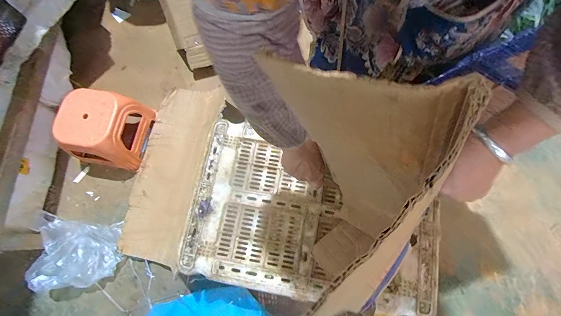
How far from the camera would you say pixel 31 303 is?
93.4 cm

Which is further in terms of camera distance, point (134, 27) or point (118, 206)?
point (134, 27)

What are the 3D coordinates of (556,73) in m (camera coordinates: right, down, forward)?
(0.231, -0.071, 0.232)

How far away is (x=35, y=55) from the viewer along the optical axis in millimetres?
944

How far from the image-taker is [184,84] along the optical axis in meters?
1.15

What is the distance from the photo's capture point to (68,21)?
42.70 inches

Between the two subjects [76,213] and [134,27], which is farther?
[134,27]

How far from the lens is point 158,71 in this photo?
1302mm

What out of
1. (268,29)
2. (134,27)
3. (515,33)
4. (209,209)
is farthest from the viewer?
(134,27)

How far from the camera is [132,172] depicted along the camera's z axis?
3.448ft

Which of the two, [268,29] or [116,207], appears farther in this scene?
[116,207]

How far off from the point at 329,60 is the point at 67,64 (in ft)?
3.69

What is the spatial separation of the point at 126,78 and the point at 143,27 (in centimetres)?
24.5

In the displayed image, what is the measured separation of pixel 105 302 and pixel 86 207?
34.6cm

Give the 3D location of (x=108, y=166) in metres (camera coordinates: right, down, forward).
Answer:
(-0.639, 0.032, 1.028)

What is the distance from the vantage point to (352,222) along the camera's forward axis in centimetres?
63.3

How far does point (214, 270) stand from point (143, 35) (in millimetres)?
1128

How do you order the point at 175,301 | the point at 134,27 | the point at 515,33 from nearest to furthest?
the point at 515,33 → the point at 175,301 → the point at 134,27

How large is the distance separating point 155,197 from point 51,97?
0.54 metres

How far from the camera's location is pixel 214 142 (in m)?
0.70

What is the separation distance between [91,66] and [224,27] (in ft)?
4.53

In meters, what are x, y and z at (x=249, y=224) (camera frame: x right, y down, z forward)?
(-0.073, 0.158, 0.655)

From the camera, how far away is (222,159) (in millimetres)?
692
